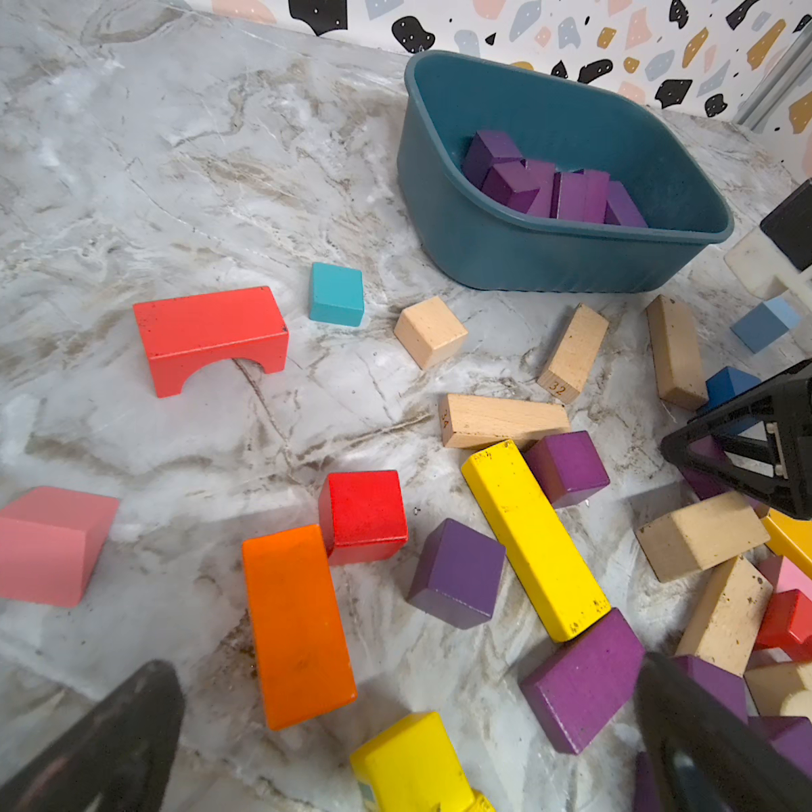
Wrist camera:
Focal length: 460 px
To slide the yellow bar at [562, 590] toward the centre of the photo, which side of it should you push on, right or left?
right

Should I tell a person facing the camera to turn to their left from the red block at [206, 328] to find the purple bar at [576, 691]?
yes

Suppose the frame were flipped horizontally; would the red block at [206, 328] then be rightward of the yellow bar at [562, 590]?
yes

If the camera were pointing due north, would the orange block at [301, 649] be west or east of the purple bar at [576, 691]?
west

